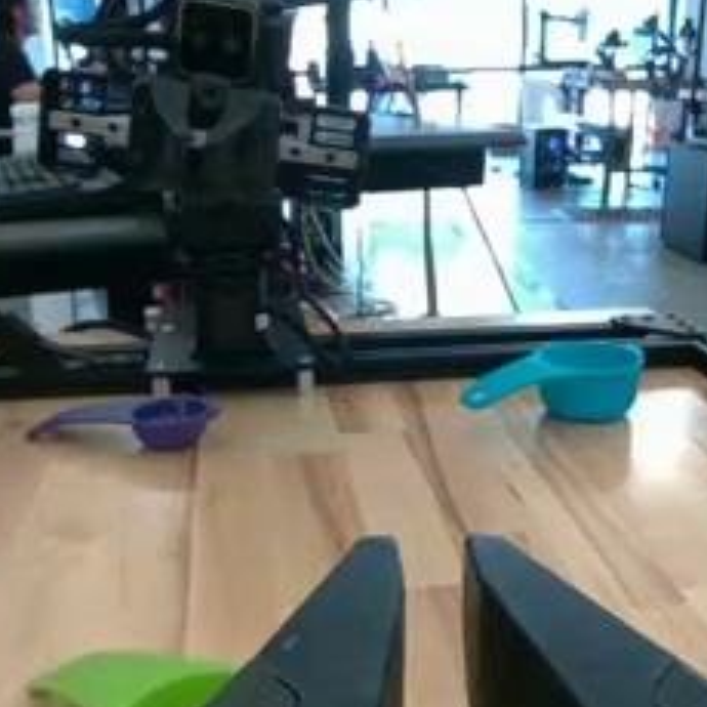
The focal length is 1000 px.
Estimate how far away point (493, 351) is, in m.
0.791
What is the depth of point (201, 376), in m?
0.742
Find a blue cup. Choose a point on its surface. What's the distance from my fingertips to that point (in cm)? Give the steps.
Where the fingertips would meet: pixel (438, 575), depth ≈ 10.9 cm
Blue cup: pixel (582, 376), depth ≈ 66.5 cm
Ahead = object depth - fingertip depth = 66.5 - 10.9 = 55.6 cm
Right of the fingertips ≈ 15.0 cm
Down from the fingertips ≈ -3.8 cm
Total distance = √(ahead² + right² + down²) = √(55.6² + 15.0² + (-3.8)²) = 57.7 cm
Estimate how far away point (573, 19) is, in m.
4.977
